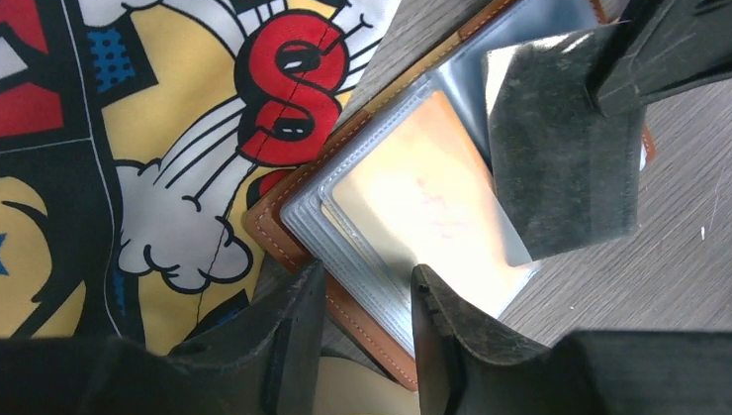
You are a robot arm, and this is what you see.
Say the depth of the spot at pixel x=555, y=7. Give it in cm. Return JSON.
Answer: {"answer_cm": 15.2}
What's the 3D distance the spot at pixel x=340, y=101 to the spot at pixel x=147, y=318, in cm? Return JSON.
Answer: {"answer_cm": 9.2}
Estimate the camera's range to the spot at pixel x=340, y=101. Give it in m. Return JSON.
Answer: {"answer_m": 0.141}
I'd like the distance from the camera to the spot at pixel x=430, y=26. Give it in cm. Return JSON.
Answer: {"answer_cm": 15.4}
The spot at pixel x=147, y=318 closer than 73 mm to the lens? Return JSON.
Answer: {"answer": false}
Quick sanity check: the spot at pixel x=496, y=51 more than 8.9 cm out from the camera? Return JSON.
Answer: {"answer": true}
